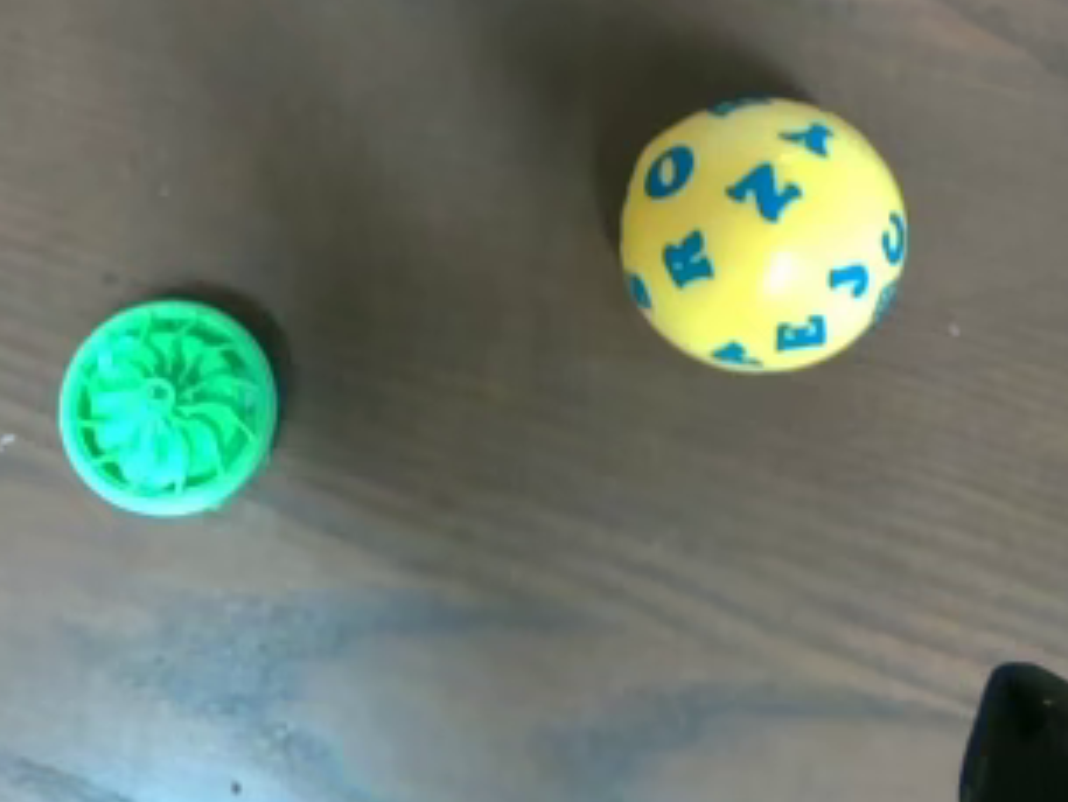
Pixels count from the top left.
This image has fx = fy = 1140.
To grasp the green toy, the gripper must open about 2.0 inches.
